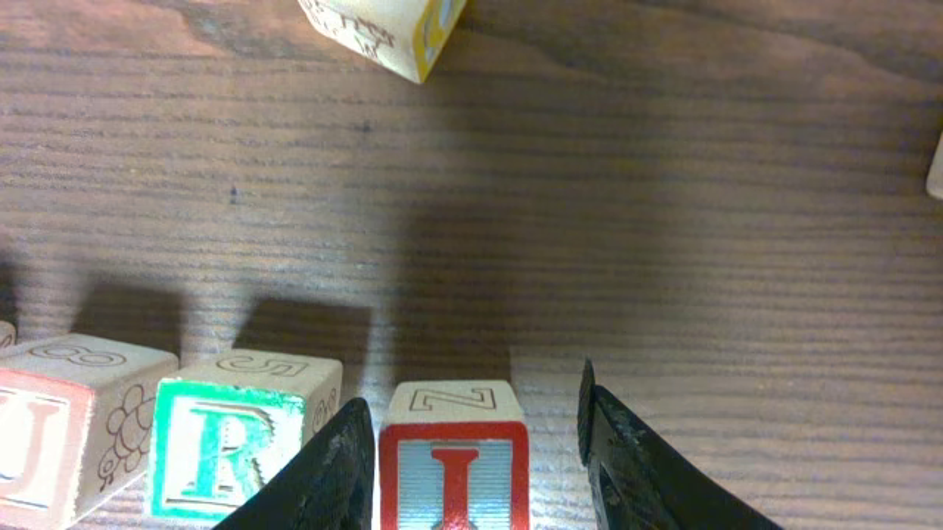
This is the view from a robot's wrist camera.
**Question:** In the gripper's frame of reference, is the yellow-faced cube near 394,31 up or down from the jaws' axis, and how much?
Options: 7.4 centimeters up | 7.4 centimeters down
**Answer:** 7.4 centimeters up

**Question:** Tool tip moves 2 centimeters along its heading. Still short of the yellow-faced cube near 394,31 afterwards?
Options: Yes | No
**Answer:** Yes

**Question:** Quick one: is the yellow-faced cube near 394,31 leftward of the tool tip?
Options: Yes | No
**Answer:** Yes

